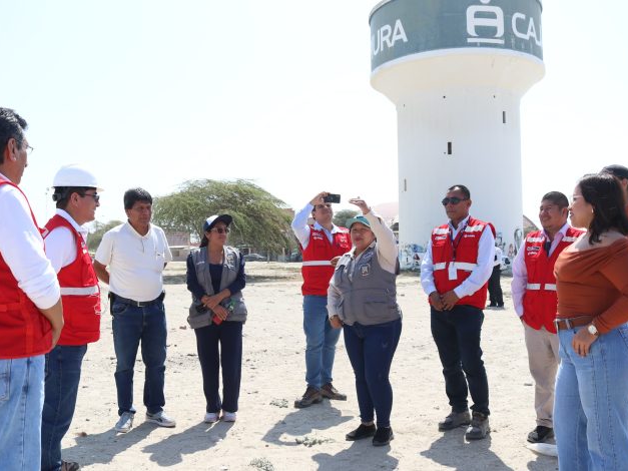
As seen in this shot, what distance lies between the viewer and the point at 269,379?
7.43 meters

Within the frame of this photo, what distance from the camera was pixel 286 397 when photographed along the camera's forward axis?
6566 millimetres

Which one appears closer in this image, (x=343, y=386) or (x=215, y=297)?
(x=215, y=297)

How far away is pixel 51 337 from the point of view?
9.36ft

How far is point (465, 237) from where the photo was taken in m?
5.31

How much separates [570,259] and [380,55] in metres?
30.8

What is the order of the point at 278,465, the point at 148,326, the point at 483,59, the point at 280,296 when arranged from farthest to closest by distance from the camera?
the point at 483,59 → the point at 280,296 → the point at 148,326 → the point at 278,465

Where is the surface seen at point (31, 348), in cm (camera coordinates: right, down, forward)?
(-128, 51, 271)

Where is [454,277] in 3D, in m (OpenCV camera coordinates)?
(1.20, 0.36, 5.21)

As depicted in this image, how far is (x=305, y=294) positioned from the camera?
6.64 m

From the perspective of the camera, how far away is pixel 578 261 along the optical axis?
3258mm

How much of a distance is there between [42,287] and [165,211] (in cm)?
2921

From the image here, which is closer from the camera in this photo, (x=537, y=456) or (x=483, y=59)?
(x=537, y=456)

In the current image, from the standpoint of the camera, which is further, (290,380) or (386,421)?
(290,380)

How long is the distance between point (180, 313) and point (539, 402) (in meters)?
10.0

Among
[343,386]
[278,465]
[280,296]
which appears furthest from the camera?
[280,296]

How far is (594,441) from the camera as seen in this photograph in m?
3.22

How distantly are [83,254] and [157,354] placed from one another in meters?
1.85

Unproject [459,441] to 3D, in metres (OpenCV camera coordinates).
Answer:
(1.21, 1.71, 5.04)

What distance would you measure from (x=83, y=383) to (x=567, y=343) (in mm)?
5624

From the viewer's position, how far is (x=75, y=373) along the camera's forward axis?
4.01 metres

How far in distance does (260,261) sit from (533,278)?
52349 mm

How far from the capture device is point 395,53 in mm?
31391
